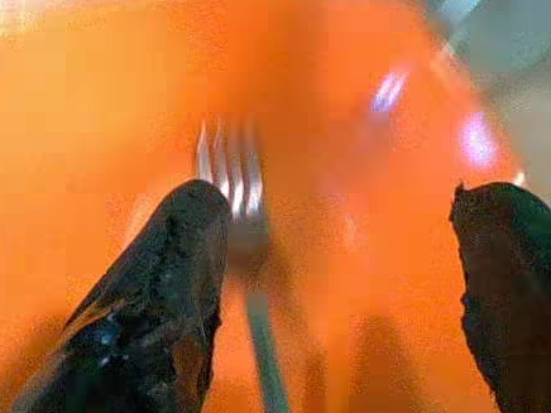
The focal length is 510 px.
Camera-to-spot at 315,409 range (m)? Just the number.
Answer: 0.16
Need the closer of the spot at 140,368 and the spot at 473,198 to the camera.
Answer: spot at 140,368
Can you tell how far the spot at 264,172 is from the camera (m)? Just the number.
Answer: 0.20
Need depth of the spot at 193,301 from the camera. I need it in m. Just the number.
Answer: 0.07
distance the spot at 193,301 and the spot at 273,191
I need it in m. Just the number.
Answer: 0.13
